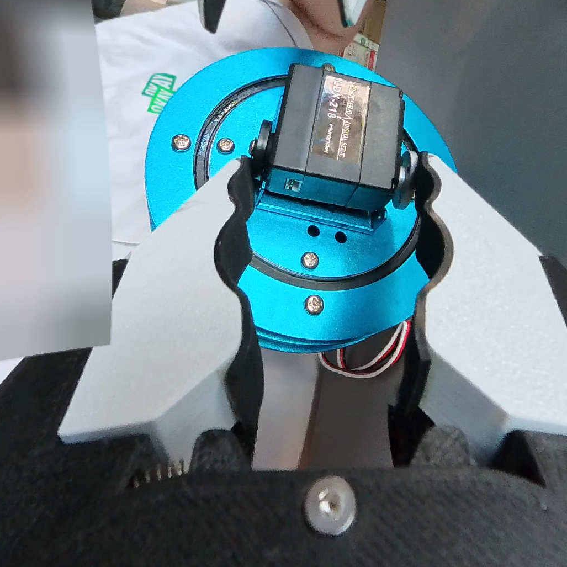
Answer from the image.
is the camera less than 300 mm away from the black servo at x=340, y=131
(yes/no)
yes
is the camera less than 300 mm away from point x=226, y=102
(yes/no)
yes
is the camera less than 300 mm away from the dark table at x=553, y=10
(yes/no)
yes
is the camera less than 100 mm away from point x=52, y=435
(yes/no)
yes
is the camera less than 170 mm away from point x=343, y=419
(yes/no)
no
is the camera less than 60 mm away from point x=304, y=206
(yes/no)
no
